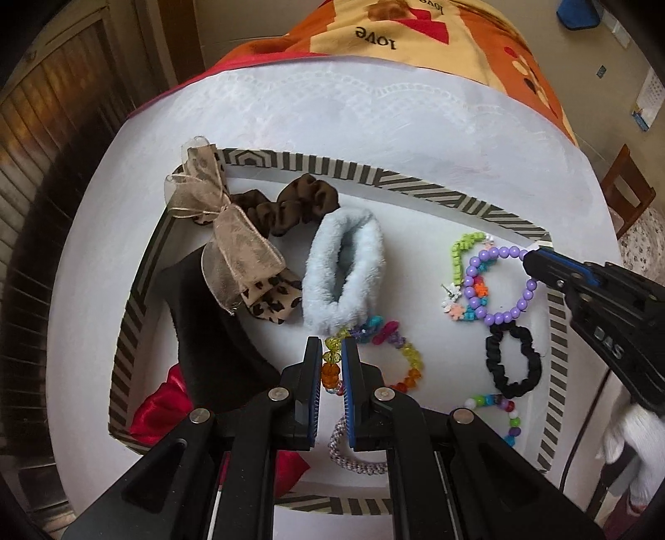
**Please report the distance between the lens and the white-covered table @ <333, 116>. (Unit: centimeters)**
20.3 centimeters

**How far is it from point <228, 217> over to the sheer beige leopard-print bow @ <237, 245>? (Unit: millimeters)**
19 millimeters

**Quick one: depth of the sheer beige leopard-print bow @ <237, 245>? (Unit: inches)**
5.2 inches

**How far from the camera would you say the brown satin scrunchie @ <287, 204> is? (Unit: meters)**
0.154 meters

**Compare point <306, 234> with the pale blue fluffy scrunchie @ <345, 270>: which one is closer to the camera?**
the pale blue fluffy scrunchie @ <345, 270>

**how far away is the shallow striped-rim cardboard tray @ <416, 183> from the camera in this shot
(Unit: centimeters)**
17.9 centimeters

